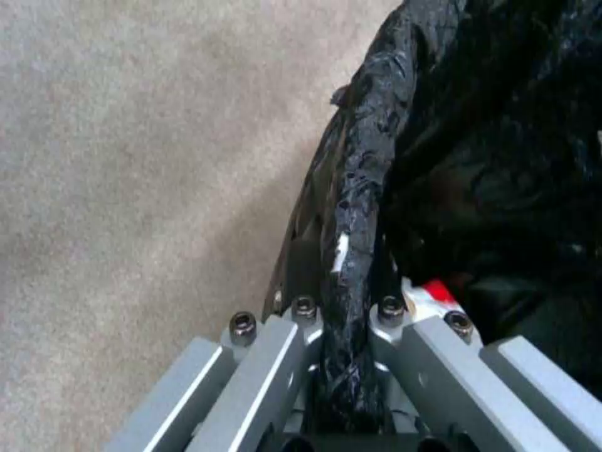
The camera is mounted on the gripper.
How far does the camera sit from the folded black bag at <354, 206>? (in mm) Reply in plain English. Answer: The depth is 102 millimeters.
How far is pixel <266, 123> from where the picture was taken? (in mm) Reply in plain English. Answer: Pixel <266, 123> sits about 360 millimeters away.
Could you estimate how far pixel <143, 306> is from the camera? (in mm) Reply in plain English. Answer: Its depth is about 271 millimeters.
